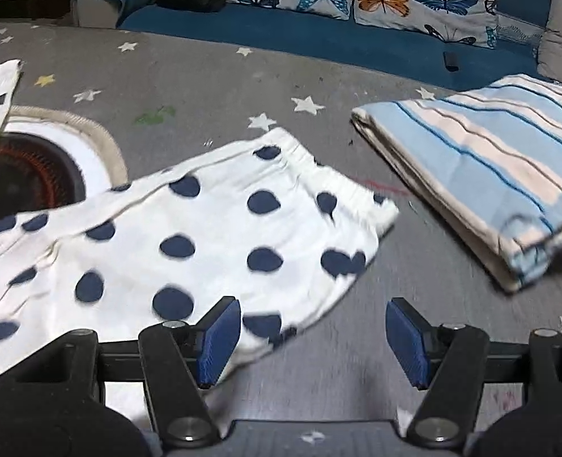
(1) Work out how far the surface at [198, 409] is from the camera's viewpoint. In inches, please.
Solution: 2.6
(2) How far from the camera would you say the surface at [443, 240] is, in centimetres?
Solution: 26.4
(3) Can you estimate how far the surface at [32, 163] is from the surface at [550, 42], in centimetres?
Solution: 183.6
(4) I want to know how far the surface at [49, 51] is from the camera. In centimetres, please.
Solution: 42.1
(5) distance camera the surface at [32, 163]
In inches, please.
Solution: 11.4
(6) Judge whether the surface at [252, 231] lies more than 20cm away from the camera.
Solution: yep
